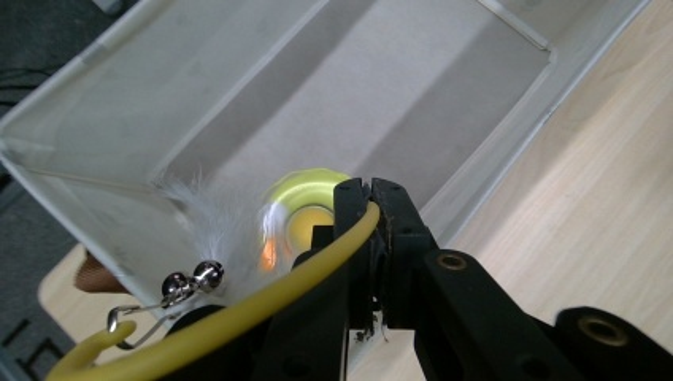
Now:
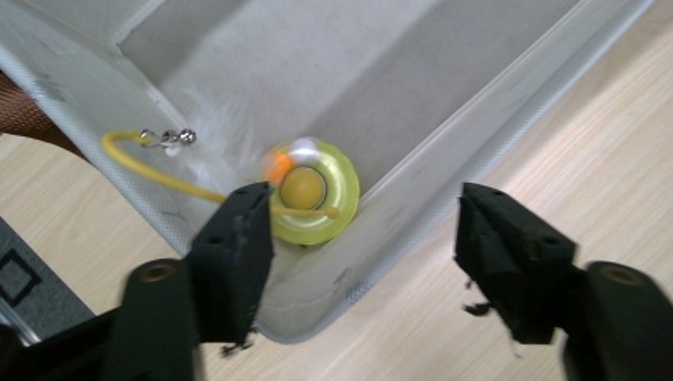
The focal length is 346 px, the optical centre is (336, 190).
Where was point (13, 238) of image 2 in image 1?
[49, 326]
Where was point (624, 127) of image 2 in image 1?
[565, 207]
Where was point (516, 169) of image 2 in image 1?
[479, 250]
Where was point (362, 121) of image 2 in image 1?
hidden
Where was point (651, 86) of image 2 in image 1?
[581, 171]
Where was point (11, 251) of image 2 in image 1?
[47, 340]
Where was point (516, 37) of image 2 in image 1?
[463, 144]
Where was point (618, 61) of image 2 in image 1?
[550, 154]
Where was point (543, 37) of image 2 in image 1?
[485, 142]
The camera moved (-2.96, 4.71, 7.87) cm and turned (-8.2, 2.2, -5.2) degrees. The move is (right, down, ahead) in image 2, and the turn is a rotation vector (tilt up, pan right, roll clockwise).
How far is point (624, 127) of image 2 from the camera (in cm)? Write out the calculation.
Same point in image 1: (565, 207)
Lens distortion: small
Without the rotation = (565, 207) rotated by (8.2, -2.2, 5.2) degrees = (546, 177)
Parallax in x = 546 - 624 = -78 px
Pixels from centre = 546 - 336 = 210 px
Depth = (focal length * move right - pixels from centre * move ahead) / parallax = (346 * (-2.96) - 210 * 7.87) / (-78) = (-1024.16 - 1652.7) / (-78) = -2676.86 / (-78) = 34.3 cm
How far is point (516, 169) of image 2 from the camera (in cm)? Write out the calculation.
Same point in image 1: (479, 250)
Lens distortion: small
Without the rotation = (479, 250) rotated by (8.2, -2.2, 5.2) degrees = (458, 211)
Parallax in x = 458 - 516 = -58 px
Pixels from centre = 458 - 336 = 122 px
Depth = (focal length * move right - pixels from centre * move ahead) / parallax = (346 * (-2.96) - 122 * 7.87) / (-58) = (-1024.16 - 960.14) / (-58) = -1984.3 / (-58) = 34.2 cm
